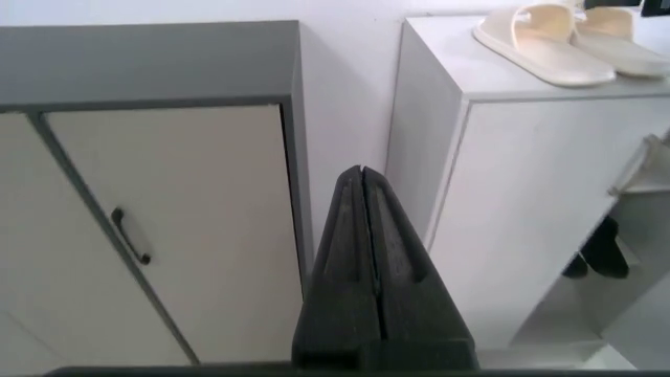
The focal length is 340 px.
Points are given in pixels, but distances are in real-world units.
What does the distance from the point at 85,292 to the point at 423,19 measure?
691 millimetres

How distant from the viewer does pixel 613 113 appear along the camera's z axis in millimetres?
371

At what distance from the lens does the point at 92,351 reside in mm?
665

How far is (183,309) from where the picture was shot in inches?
22.92

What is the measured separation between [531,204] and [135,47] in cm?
58.6

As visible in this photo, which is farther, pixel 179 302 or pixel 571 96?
pixel 179 302

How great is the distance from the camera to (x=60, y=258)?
1.581ft

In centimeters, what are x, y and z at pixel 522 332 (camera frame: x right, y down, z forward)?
(43.9, 32.2, 78.9)

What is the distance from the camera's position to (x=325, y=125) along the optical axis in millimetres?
674

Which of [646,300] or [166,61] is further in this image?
[646,300]

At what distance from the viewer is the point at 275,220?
17.99 inches

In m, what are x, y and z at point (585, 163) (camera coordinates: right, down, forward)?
(0.304, -0.036, 0.409)

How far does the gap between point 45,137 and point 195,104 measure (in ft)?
0.56

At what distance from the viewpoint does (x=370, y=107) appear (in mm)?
652

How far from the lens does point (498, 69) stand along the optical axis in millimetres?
404

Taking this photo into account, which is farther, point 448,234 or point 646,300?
point 646,300

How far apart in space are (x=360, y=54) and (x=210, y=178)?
1.125ft

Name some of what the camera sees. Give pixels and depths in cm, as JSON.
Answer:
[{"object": "black slippers", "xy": [599, 251], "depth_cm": 69.1}, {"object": "dark cabinet", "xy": [157, 63], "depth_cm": 43.7}]
